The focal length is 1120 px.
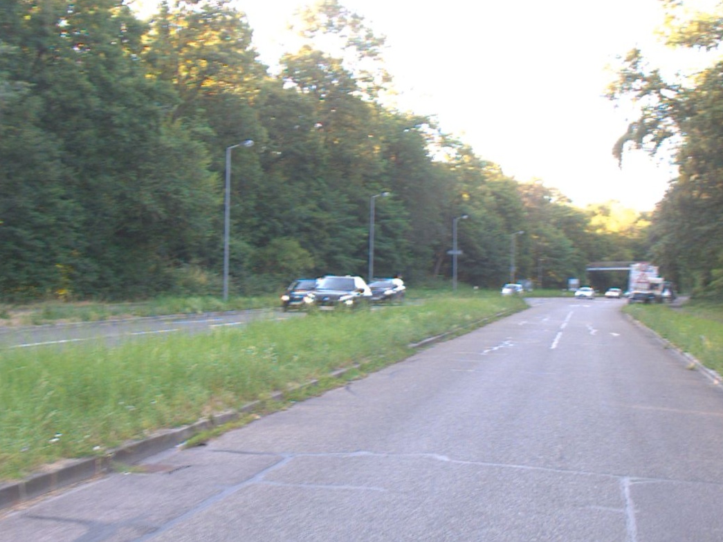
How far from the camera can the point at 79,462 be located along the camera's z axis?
28.1 ft

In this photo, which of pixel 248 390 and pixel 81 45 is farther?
pixel 81 45

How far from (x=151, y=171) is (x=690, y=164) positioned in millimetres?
25693

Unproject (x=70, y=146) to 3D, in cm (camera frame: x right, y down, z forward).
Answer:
(-1148, -470, 4343)

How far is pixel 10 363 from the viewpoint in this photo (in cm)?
1068

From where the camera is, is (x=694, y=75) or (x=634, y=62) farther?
(x=694, y=75)

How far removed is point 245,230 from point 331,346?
5420 cm

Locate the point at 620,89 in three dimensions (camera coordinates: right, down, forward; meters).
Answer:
(12.80, -8.57, 56.28)

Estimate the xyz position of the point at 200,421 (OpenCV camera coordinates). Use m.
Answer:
(-1.65, 1.47, 11.39)

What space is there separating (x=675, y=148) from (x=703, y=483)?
46582 millimetres

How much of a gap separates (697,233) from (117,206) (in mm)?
28333

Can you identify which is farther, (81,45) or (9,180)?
(81,45)

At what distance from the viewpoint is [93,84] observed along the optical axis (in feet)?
150

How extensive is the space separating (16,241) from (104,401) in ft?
101

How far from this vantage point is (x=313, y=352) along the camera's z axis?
17.9m

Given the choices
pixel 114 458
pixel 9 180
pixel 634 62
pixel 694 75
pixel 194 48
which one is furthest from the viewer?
pixel 194 48

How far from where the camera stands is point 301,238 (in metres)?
77.4

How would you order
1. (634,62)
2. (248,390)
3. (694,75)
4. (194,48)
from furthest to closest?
(194,48), (694,75), (634,62), (248,390)

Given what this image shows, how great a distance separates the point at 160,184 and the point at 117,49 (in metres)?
5.69

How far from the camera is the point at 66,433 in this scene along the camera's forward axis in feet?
29.8

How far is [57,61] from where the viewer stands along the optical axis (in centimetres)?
4346

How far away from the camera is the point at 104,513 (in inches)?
288

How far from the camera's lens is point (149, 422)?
34.1 ft
